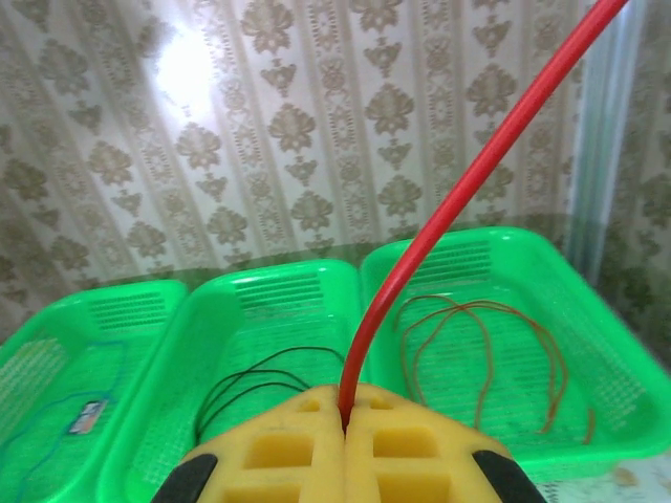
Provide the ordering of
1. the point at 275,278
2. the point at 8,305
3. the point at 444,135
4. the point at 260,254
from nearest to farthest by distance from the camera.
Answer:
the point at 444,135, the point at 275,278, the point at 260,254, the point at 8,305

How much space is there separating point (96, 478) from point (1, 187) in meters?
0.49

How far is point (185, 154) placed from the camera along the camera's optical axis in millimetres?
605

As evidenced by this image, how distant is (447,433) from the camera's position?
0.228 ft

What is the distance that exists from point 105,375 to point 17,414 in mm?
115

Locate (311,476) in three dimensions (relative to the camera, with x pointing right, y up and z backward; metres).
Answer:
(-0.004, -0.033, -0.059)

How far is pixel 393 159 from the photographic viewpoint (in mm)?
612

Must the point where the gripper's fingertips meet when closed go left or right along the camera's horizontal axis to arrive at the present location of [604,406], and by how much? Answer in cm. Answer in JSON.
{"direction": "right", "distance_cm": 28.1}

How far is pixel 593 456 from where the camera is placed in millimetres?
319

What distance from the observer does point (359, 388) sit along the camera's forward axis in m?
0.09

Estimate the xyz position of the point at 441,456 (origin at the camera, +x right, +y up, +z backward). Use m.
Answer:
(0.016, -0.032, -0.064)

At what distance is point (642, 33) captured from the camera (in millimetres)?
485

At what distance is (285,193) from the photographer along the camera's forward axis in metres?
0.64

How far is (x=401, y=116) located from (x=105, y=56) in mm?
405

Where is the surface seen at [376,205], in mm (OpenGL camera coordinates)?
(61, 72, -651)

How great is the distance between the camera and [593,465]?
1.267 ft

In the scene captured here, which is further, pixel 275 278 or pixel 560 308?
pixel 275 278

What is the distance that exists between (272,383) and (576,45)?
56.0 cm

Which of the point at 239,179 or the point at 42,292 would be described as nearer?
the point at 239,179

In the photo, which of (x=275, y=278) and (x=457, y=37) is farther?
(x=275, y=278)

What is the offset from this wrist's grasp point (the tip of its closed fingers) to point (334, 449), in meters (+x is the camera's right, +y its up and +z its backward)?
(-0.002, 0.004, 0.028)

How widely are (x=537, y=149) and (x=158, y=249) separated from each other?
24.53 inches

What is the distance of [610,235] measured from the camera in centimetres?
61.6

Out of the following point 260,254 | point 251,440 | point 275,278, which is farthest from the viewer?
point 260,254

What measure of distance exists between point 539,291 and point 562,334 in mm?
76

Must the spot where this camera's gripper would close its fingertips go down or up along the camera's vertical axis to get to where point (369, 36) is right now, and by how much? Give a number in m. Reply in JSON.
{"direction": "up", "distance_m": 0.314}

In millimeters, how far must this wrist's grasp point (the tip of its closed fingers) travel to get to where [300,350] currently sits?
532
